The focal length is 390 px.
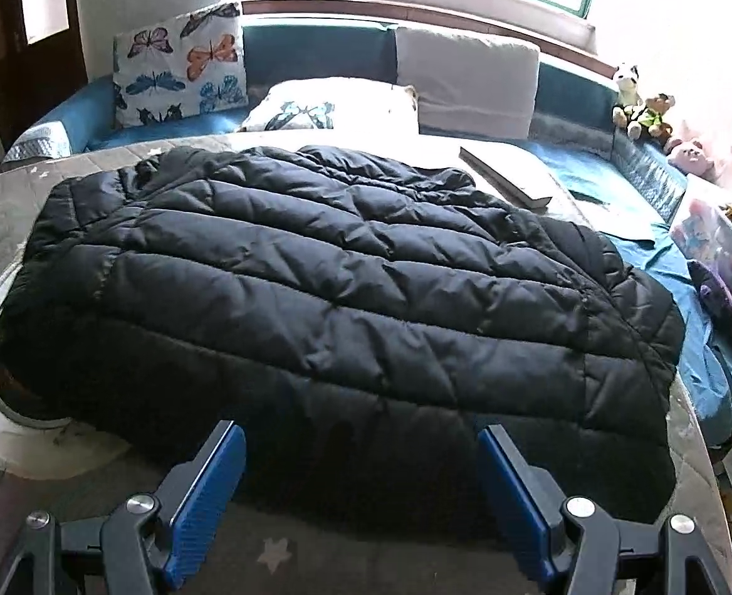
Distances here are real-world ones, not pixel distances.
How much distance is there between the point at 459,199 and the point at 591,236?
0.10 metres

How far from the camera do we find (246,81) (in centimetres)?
127.2

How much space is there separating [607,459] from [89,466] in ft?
0.95

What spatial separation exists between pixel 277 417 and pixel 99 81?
5.511 ft

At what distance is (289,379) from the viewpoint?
0.15 m

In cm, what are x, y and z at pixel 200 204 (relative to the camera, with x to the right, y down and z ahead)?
(-10.0, -5.7, 21.2)

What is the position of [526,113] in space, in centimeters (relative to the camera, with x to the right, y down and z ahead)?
(62.2, -72.4, 127.8)

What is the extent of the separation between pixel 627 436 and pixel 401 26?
4.871 feet

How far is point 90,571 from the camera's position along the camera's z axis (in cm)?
5.0

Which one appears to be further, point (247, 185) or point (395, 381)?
point (247, 185)

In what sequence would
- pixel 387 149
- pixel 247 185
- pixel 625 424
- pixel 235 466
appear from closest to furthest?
pixel 235 466
pixel 625 424
pixel 247 185
pixel 387 149

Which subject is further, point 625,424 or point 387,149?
point 387,149

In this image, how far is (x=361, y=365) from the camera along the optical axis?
15.9cm

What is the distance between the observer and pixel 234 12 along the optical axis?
1.06m

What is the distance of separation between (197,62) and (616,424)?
1558 mm

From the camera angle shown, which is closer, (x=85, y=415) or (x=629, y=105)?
(x=85, y=415)

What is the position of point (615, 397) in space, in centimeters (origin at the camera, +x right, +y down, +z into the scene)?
(12.3, 4.7, 15.5)

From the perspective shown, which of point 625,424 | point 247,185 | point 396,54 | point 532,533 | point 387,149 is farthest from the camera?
point 396,54

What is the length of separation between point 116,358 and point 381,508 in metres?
0.14

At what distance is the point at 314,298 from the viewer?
178 mm

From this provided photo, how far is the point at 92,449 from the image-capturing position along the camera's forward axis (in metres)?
0.18

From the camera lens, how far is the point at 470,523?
0.15 metres

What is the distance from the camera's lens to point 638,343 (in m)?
0.17
